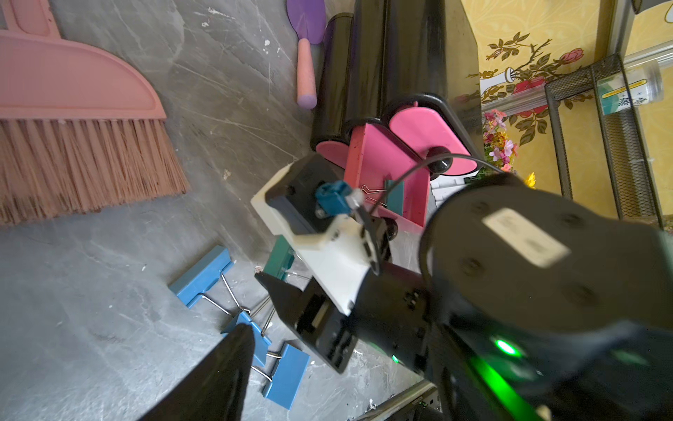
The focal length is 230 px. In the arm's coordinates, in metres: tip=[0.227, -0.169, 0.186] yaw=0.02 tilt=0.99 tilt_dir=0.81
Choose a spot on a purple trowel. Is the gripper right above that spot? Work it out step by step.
Purple trowel: pixel (307, 16)
Spot straight below the gripper: (199, 289)
Error right in the image ≈ 0.112 m
Error up in the image ≈ 0.349 m
Image right, in the arm's axes = (cos(yaw), sin(yaw)) = (cos(0.02), sin(0.02)) = (1.000, 0.020)
Image up, in the arm's axes = (-sin(yaw), cos(yaw)) = (-0.020, 1.000)
Move = error right × image right + error up × image up = 0.112 × (1.000, 0.020) + 0.349 × (-0.020, 1.000) = (0.105, 0.351) m
Goal = tip + move = (0.227, -0.169) + (0.105, 0.351) = (0.332, 0.182) m
Distance to move = √(0.105² + 0.351²) = 0.366 m
Lined up (within 0.02 m)? 0.366 ≥ 0.02, so no
